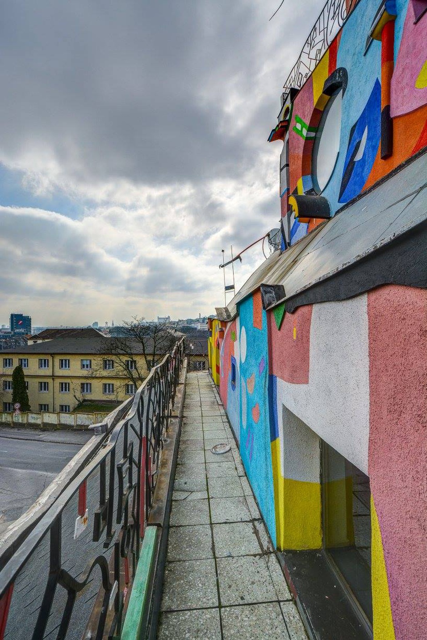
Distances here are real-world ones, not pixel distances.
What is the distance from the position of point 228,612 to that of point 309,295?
274 cm

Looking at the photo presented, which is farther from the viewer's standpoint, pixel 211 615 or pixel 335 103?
pixel 335 103

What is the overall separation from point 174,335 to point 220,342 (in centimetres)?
1893

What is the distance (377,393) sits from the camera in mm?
1434

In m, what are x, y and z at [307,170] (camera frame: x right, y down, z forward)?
(1.41, -2.23, 4.50)

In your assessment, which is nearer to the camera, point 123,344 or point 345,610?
point 345,610

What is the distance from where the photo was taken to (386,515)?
1396 millimetres

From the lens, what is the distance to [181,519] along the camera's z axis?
3.75 meters

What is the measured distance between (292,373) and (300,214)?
6.29 ft

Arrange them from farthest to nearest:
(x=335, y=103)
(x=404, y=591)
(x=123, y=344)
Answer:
1. (x=123, y=344)
2. (x=335, y=103)
3. (x=404, y=591)

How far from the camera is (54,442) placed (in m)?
21.8

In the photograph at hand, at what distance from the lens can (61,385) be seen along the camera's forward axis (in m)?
32.2

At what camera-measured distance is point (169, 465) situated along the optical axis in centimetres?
437

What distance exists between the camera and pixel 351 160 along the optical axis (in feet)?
10.3

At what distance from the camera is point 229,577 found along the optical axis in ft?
9.52

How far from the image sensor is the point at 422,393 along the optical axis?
45.1 inches

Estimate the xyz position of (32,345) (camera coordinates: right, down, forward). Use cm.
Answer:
(-2149, 299, 3588)

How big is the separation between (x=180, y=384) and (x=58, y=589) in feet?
29.0

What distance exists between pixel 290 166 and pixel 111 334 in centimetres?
5763

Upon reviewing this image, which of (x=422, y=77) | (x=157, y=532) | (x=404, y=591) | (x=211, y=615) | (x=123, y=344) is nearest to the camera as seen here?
(x=404, y=591)

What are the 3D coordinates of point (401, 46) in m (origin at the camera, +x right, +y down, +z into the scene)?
(1.48, -2.16, 2.39)

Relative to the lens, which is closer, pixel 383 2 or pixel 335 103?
pixel 383 2

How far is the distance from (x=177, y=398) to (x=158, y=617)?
563cm
